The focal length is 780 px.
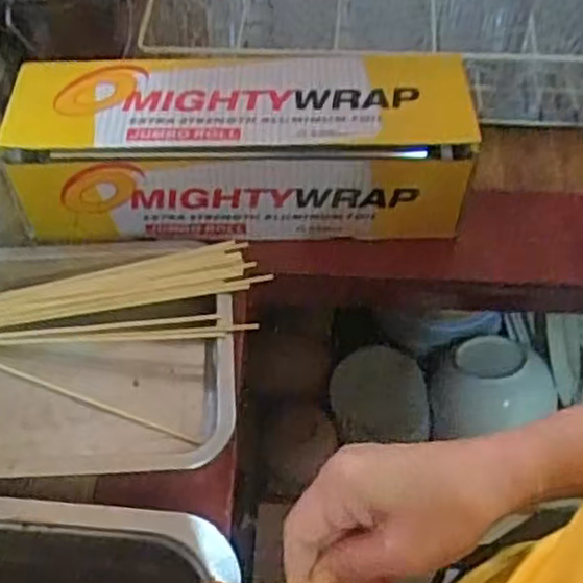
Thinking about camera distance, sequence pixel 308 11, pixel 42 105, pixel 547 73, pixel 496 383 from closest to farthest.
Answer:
pixel 42 105 → pixel 308 11 → pixel 547 73 → pixel 496 383

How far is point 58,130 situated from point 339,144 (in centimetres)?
21.1

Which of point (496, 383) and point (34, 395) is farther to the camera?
point (496, 383)

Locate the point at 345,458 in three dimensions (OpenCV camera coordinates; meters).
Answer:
(0.026, 0.084, 0.400)

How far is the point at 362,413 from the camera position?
1.216 metres

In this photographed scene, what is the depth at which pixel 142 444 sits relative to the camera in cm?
56.1

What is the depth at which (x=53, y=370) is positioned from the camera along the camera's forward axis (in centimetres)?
60.5

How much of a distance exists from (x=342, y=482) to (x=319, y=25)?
0.414m

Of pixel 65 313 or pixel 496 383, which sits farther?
pixel 496 383

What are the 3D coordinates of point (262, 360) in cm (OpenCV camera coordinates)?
(-4.8, 10.7, 122.8)

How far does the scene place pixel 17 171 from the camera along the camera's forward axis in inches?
23.22

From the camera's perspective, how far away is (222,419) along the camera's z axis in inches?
21.26

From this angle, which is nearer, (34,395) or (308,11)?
(34,395)

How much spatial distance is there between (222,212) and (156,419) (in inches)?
6.88

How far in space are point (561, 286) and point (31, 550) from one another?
1.480 ft

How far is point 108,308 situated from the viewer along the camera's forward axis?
0.594m

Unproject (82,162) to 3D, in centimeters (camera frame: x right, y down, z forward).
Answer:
(-15.8, -9.8, 57.9)

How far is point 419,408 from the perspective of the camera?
4.000 feet

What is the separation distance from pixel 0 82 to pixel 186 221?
19.2cm

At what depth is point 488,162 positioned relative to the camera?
0.704m

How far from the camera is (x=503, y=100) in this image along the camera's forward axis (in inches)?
29.24

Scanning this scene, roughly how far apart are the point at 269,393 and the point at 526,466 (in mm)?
841

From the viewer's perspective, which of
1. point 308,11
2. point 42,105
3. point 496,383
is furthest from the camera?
point 496,383
